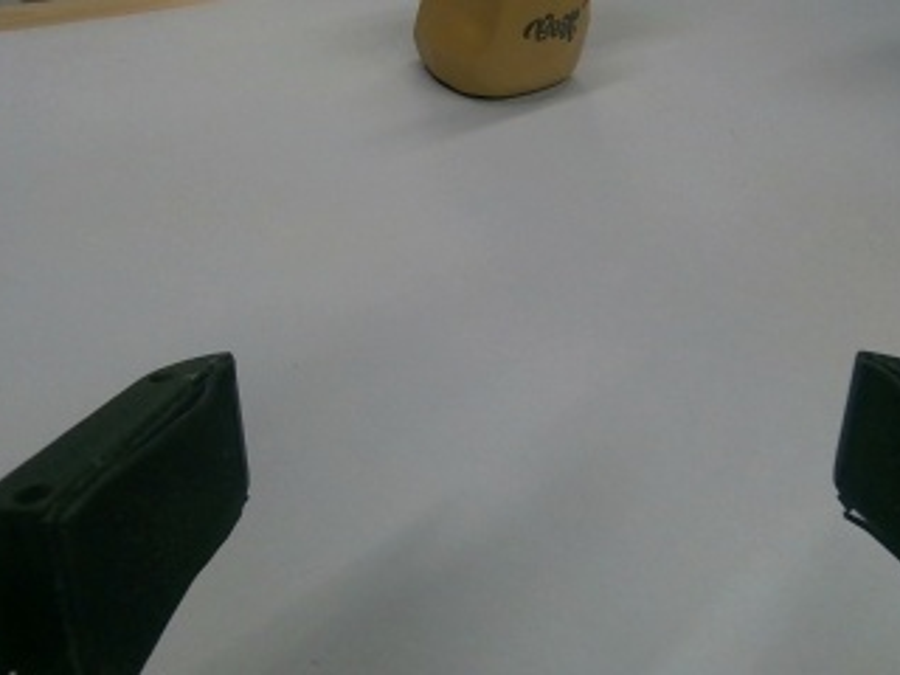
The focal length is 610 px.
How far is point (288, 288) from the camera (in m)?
0.191
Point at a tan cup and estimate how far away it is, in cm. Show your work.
Pixel: (499, 46)
Edge pixels: (420, 49), (580, 49)
Apparent size = 580 − 420 = 160 px
True size ≈ 7.7 cm
Distance = focal length × true size / apparent size = 610 × 7.7 / 160 = 29.4 cm
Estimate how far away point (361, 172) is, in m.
0.240
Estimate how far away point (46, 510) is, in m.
0.054
